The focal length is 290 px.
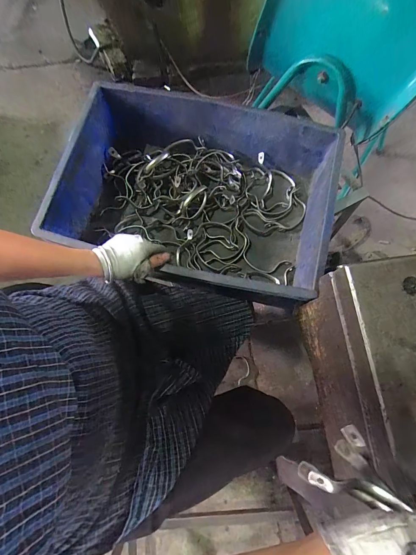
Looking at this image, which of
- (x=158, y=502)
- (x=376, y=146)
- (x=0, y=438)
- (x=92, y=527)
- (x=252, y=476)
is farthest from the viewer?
(x=376, y=146)

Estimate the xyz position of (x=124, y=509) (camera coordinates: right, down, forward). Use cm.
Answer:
(-10.8, 30.0, 37.8)

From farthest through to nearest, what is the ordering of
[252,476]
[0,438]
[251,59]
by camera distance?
1. [252,476]
2. [251,59]
3. [0,438]

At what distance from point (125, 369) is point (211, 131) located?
51.8 cm

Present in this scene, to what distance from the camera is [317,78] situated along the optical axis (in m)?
0.62

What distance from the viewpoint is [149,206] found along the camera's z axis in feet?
2.19

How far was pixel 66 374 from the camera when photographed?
0.943ft

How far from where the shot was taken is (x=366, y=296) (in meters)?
0.35

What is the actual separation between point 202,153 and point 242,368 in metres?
0.75

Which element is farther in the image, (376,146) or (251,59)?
(376,146)

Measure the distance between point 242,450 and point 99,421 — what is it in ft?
0.78

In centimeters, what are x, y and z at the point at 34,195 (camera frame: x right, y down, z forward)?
(-71.4, -33.8, 120.8)

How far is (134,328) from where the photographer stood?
1.577 feet

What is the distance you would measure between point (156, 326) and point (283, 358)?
2.343 ft

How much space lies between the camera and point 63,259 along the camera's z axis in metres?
0.41

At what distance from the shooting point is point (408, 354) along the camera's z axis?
1.096 ft

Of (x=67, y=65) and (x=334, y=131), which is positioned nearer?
(x=334, y=131)

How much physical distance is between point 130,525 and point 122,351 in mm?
221

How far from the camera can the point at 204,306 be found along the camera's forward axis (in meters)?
0.56

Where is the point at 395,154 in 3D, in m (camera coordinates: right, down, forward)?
(0.792, -0.522, 1.238)

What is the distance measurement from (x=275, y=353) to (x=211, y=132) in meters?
0.78

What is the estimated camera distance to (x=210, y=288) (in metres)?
0.57

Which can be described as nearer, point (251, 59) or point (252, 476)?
point (251, 59)
